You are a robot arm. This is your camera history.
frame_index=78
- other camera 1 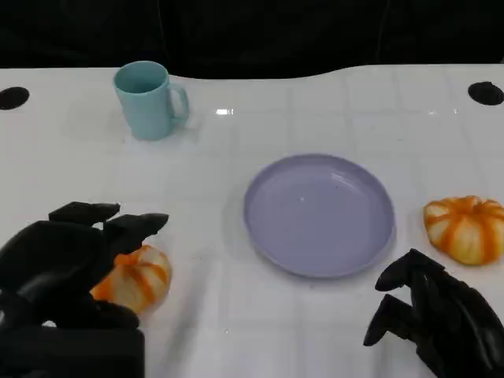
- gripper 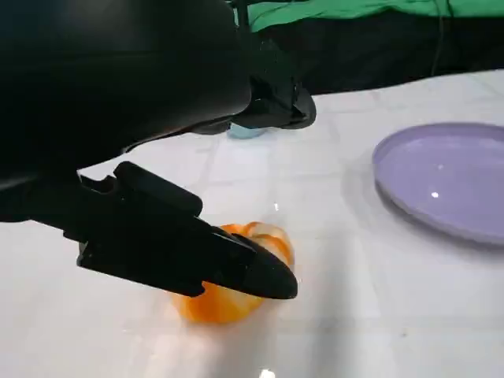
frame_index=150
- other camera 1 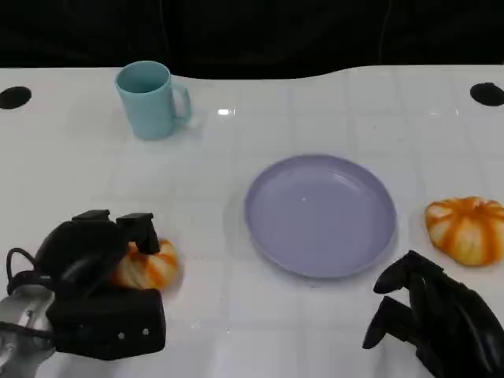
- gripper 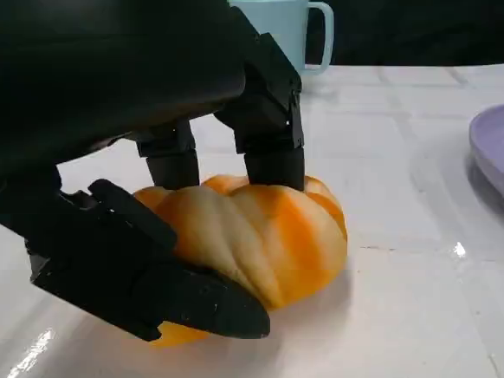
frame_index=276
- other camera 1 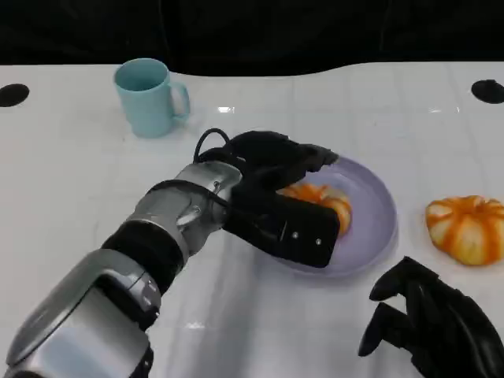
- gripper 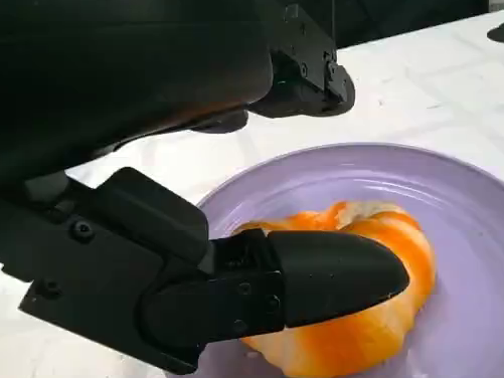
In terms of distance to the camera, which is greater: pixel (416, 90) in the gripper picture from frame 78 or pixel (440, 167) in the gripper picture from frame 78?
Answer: pixel (416, 90) in the gripper picture from frame 78
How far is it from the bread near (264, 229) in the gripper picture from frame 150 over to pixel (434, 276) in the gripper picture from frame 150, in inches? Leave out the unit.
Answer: 3.9
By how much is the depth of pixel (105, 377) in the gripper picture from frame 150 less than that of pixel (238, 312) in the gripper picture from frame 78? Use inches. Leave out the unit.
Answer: 4.0
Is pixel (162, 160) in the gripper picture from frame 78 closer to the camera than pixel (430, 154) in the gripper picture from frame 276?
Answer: No.
